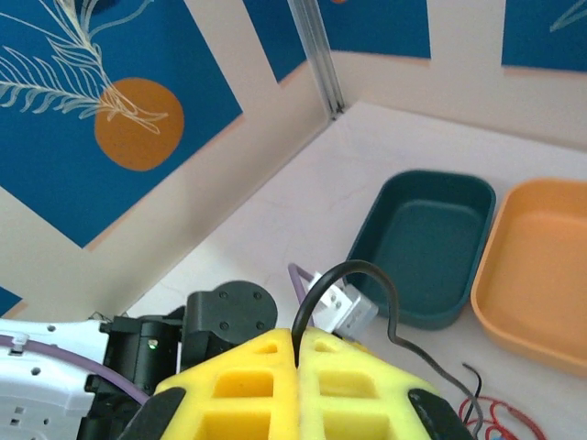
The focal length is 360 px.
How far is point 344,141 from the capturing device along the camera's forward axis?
794mm

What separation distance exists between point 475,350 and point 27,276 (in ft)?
2.29

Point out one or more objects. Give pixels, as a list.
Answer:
- black strand [371,272]

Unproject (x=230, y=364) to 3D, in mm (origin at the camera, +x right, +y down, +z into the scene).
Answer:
(-12, 29, 72)

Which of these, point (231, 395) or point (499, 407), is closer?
point (231, 395)

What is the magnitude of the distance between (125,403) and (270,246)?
1.369 ft

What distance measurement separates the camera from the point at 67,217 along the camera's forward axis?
61.2 cm

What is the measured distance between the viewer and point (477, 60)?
59.4 cm

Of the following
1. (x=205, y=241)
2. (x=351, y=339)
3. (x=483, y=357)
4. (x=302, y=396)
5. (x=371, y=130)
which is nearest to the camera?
(x=302, y=396)

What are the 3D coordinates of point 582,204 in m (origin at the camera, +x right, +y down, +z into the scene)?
(0.390, -0.020, 0.478)

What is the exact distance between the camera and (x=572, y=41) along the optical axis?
1.587 ft

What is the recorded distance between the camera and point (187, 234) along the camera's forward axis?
2.595 ft

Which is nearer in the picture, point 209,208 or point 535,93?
point 535,93

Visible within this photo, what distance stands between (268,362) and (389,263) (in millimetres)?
511

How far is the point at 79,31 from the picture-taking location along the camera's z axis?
52.9 cm

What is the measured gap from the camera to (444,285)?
504mm

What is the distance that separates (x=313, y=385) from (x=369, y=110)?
0.84 metres

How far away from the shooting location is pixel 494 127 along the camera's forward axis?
661 millimetres
